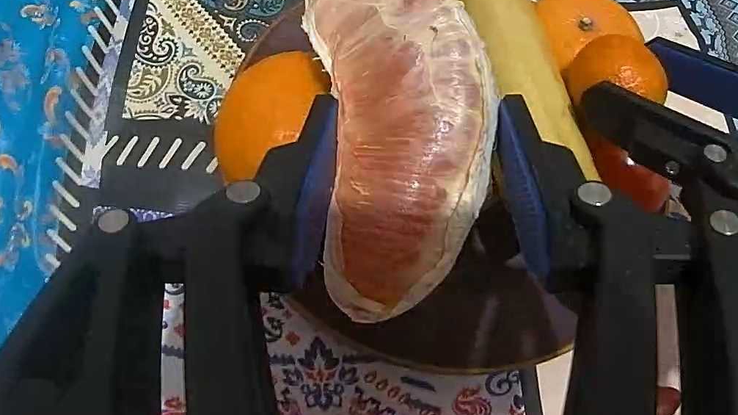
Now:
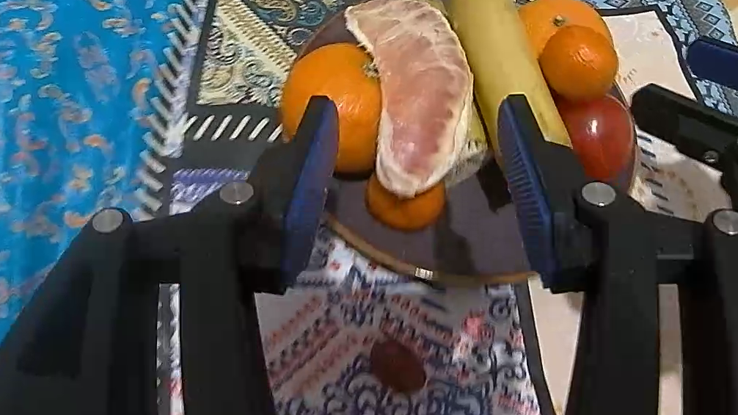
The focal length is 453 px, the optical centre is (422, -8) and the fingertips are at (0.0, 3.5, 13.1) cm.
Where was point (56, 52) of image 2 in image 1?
out of view
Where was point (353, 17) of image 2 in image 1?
[314, 3]
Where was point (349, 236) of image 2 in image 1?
[306, 315]
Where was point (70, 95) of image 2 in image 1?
out of view
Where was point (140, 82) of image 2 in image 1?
[51, 91]
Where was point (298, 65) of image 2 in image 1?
[245, 69]
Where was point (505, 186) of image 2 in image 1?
[505, 217]
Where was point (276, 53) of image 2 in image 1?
[220, 53]
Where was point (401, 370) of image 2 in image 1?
out of view
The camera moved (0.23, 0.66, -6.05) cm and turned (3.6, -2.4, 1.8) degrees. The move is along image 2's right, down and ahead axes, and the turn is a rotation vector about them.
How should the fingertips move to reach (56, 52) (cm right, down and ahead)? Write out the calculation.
In image 1: out of view, so can't triangulate
Estimated depth ≈ 18.7 cm
Right of the camera ≈ -20.2 cm
Down from the camera ≈ 3.3 cm
From the fingertips = (right, down, depth) - fingertips = (-20.2, 3.3, 18.7) - (0.0, 3.5, 13.1) = (-20.2, -0.2, 5.6) cm
Between the fingers? no
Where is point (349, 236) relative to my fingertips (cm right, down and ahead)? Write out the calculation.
In image 1: (306, 315)
Lens distortion: too large to triangulate
Estimated depth ≈ 16.6 cm
Right of the camera ≈ -3.0 cm
Down from the camera ≈ 10.1 cm
From the fingertips = (right, down, depth) - fingertips = (-3.0, 10.1, 16.6) - (0.0, 3.5, 13.1) = (-3.0, 6.6, 3.5) cm
Between the fingers? no
